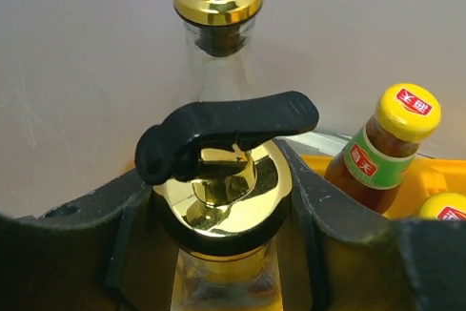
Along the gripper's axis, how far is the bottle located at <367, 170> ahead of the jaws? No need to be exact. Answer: About 0.04 meters
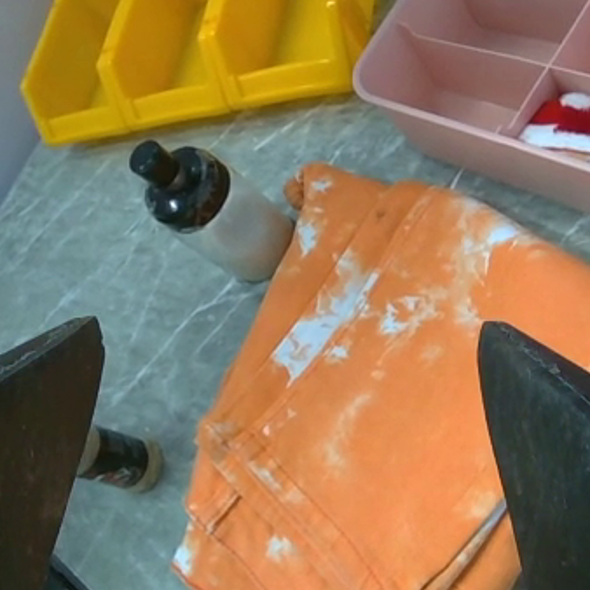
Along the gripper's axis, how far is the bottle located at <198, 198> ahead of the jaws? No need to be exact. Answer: About 0.24 meters
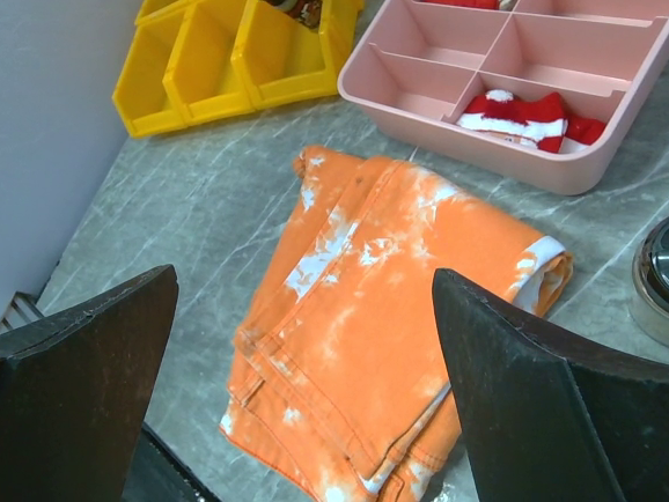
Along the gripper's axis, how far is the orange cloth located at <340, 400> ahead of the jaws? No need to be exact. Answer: About 0.04 meters
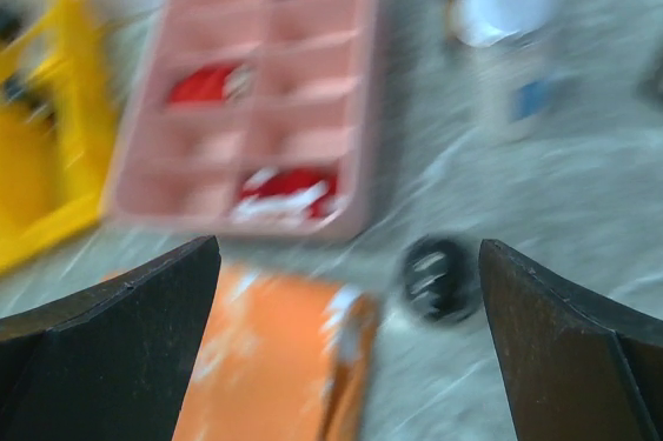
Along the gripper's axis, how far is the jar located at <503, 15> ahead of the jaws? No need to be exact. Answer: About 0.19 meters
